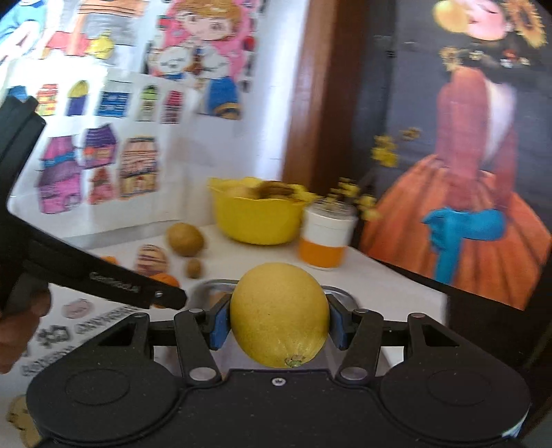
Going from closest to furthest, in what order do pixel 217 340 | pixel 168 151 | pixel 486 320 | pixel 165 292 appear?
1. pixel 217 340
2. pixel 165 292
3. pixel 168 151
4. pixel 486 320

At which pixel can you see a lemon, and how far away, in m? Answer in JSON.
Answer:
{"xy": [279, 314], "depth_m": 0.102}

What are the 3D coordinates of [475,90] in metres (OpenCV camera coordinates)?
(0.522, -0.391, 0.445)

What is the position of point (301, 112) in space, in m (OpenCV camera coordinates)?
(0.048, -0.273, 0.512)

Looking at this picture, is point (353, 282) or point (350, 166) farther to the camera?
point (350, 166)

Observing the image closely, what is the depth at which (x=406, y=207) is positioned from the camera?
0.638m

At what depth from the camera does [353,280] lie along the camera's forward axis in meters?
0.396

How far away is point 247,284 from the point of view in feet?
0.376

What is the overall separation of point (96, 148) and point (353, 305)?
1.334 feet

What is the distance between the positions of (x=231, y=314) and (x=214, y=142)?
442mm

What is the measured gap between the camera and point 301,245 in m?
0.429

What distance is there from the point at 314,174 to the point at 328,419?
55.8 centimetres

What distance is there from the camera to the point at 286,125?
54.9 cm

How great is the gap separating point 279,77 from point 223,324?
0.595m

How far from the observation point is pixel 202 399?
0.046 meters

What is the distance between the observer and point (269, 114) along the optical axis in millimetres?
562

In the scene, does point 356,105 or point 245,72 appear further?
point 356,105

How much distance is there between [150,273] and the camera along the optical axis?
276 millimetres
